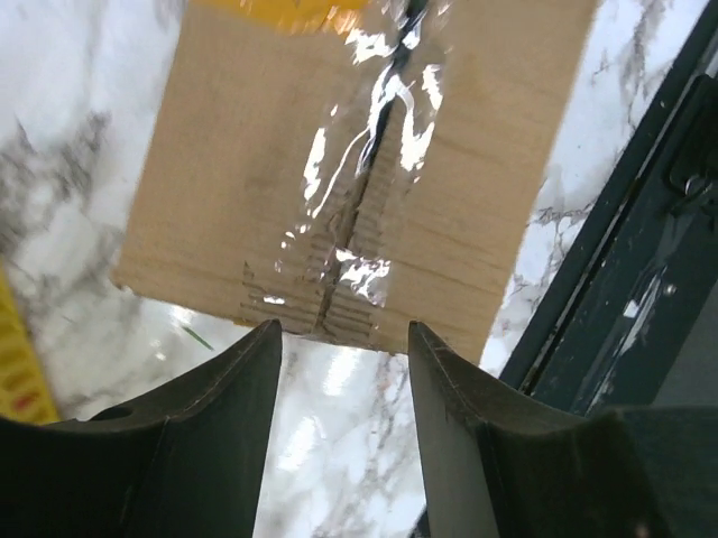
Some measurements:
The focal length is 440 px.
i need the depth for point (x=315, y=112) 0.164 meters
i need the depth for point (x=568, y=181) 0.392 meters
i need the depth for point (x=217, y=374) 0.095 meters
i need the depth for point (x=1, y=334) 0.273 meters
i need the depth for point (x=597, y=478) 0.035 meters
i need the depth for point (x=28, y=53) 0.298 meters
